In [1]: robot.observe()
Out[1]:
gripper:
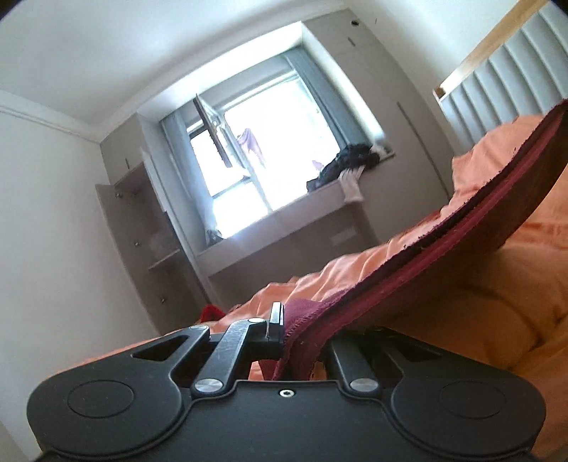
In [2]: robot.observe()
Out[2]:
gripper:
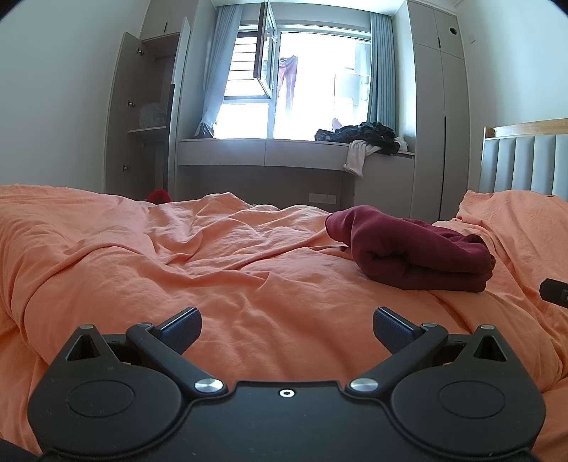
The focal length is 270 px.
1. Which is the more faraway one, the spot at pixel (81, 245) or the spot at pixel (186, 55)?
The spot at pixel (186, 55), I'd say.
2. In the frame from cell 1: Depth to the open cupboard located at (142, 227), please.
The depth is 2.45 m.
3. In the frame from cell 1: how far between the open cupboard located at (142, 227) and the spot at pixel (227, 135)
Somewhere around 1.37 m.
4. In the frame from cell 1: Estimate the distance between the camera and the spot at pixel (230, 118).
Around 2.90 m.
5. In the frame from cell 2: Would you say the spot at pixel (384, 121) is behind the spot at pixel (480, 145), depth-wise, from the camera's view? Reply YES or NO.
YES
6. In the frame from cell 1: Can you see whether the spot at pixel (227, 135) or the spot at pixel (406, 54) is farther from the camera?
The spot at pixel (227, 135) is further.
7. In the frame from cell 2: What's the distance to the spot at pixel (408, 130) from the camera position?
That's 1.94 m.
